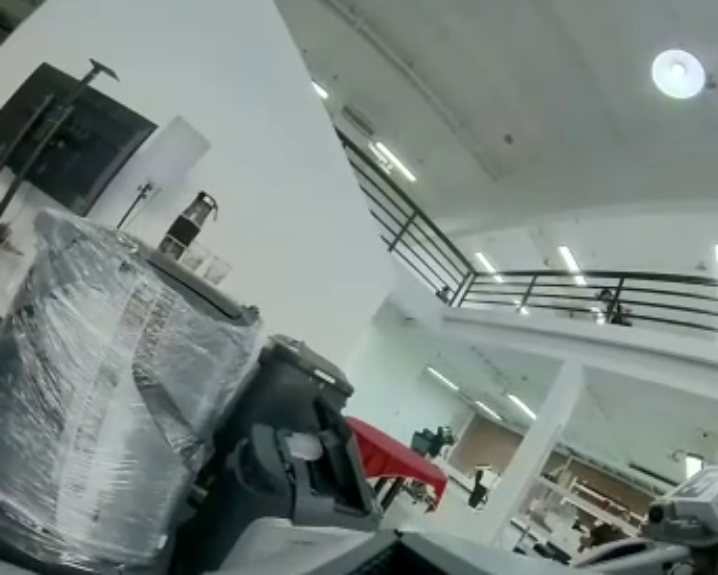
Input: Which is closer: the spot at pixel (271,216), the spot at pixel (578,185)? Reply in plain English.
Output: In this photo, of the spot at pixel (271,216) and the spot at pixel (578,185), the one closer to the camera is the spot at pixel (271,216).
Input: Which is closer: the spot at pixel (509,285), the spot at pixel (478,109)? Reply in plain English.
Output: In this photo, of the spot at pixel (509,285) and the spot at pixel (478,109), the one closer to the camera is the spot at pixel (509,285).
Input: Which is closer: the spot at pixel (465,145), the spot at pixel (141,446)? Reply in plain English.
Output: In this photo, of the spot at pixel (465,145) and the spot at pixel (141,446), the one closer to the camera is the spot at pixel (141,446).
